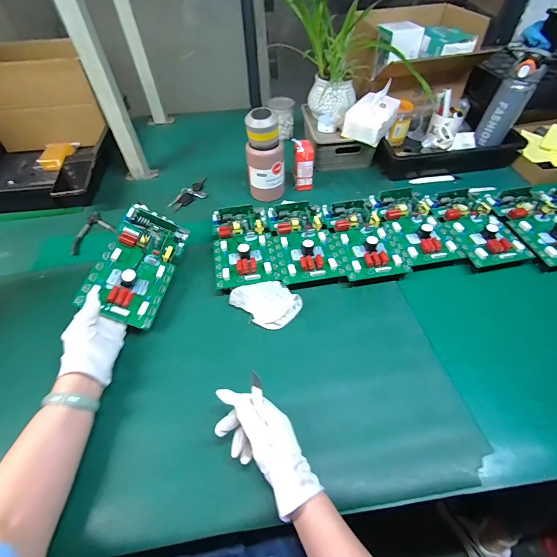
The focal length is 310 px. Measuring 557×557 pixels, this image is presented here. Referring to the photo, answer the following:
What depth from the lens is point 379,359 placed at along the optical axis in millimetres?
524

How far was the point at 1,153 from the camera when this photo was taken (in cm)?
92.0

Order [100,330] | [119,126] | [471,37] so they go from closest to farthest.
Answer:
1. [100,330]
2. [119,126]
3. [471,37]

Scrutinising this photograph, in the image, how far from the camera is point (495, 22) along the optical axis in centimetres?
103.8

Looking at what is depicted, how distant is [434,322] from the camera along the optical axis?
0.596 meters

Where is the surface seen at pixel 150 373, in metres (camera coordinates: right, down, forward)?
(-0.215, 0.159, 0.527)

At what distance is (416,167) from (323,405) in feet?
2.095

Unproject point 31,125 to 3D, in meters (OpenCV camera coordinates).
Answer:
(-0.715, -0.443, 0.905)

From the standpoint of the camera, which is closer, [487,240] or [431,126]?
[487,240]

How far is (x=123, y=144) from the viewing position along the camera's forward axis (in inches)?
32.07

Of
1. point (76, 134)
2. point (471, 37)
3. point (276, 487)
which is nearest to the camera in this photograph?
point (276, 487)

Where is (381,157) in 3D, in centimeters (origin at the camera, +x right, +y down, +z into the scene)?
(28.4, -33.3, 86.2)

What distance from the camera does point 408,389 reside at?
1.588 feet

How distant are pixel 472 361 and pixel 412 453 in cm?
19.9

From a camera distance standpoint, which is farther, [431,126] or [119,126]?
[431,126]

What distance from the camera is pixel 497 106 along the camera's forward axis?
771 millimetres

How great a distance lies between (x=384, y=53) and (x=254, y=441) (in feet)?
3.622

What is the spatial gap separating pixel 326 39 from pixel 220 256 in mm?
608

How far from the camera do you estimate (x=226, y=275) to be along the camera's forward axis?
601mm

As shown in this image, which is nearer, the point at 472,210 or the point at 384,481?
the point at 384,481

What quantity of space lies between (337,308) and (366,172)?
0.479 metres

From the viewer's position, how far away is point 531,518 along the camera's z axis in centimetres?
75.3

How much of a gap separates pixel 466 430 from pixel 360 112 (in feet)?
2.312
